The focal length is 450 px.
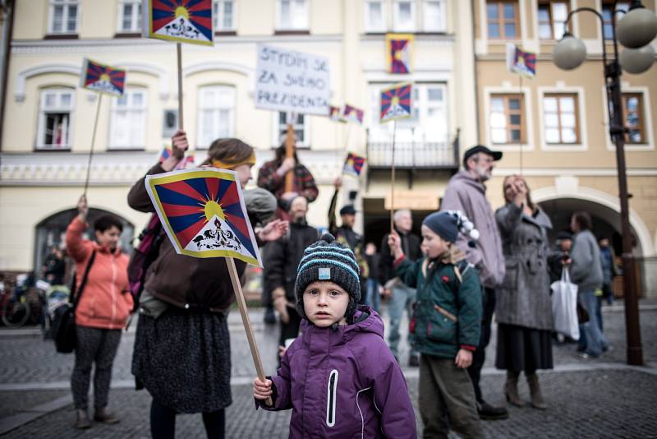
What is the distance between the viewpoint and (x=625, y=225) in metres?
5.73

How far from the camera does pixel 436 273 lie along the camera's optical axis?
3.05 m

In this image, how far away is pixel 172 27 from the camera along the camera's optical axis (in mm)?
2932

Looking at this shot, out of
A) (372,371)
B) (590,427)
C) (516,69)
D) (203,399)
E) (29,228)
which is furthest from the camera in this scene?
(29,228)

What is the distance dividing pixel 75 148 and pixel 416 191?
10.4m

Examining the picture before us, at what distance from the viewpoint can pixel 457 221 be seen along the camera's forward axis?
318 cm

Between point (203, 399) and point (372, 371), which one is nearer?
point (372, 371)

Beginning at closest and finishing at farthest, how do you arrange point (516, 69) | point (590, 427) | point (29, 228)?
point (590, 427) → point (516, 69) → point (29, 228)

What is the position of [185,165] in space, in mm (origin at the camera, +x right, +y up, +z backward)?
(-862, 324, -2719)

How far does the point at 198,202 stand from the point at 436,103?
13.0 meters

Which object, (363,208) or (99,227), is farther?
(363,208)

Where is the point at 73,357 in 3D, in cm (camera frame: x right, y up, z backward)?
(-387, -209, -687)

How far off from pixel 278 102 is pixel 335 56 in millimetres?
9284

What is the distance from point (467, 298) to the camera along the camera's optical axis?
2891 millimetres

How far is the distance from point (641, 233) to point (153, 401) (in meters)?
14.1

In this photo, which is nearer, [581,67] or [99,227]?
[99,227]

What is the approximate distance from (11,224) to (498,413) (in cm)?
1456

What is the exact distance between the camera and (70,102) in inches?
544

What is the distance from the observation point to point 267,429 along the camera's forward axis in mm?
3453

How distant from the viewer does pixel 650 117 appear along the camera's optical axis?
41.9ft

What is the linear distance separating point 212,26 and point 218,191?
1806 millimetres

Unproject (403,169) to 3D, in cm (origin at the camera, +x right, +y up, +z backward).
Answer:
(225, 149, -1355)

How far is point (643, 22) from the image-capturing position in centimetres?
489
